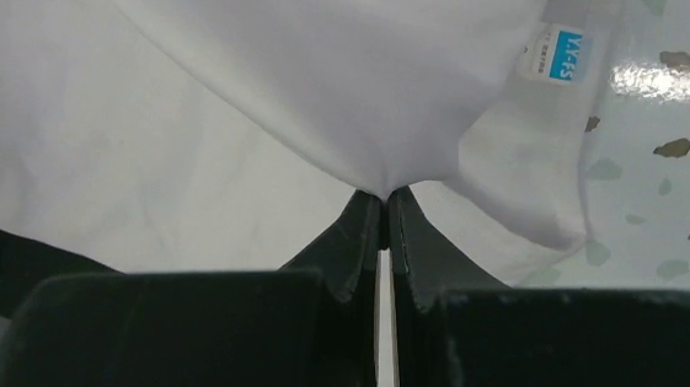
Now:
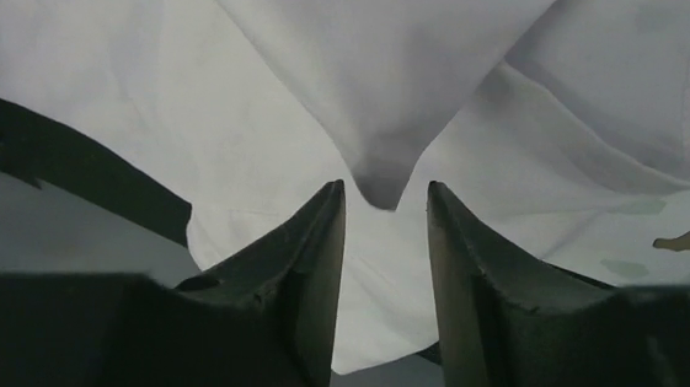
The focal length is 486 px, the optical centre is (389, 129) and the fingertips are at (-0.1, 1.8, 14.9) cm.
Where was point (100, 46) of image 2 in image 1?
[132, 184]
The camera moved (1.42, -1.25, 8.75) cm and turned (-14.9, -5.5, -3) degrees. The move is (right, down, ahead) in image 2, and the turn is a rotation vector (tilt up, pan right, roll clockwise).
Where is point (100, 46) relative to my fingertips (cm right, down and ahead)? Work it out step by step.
Match in image 1: (132, 184)
Lens distortion: small
With the camera's turn undone = (132, 184) rotated by (14.9, 5.5, 3) degrees = (188, 45)
Disparity in x = 188 - 100 = 88 px
Pixels from centre = 188 - 389 = -201 px
Depth = (focal length · move right - pixels from centre · move ahead) / disparity = (486 · 1.42 - (-201) · 8.75) / 88 = (690.12 - (-1758.75)) / 88 = 2448.87 / 88 = 27.8 cm
Right of the camera ≈ -16.8 cm
Down from the camera ≈ -4.8 cm
Offset = (right, down, depth) - fingertips = (-16.8, -4.8, 27.8) - (-0.1, 1.8, 14.9) = (-16.7, -6.6, 12.9) cm
Would the fingertips close on that exact spot? no
